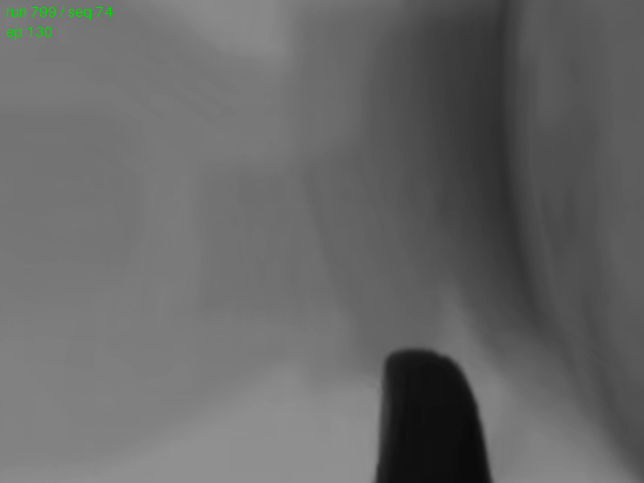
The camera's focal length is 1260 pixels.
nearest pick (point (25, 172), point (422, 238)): Point (25, 172)
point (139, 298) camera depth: 18.1 centimeters
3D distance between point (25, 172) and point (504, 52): 7.4 centimeters
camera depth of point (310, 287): 19.1 centimeters
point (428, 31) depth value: 18.7 centimeters
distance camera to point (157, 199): 17.8 centimeters
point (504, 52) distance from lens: 19.1 centimeters
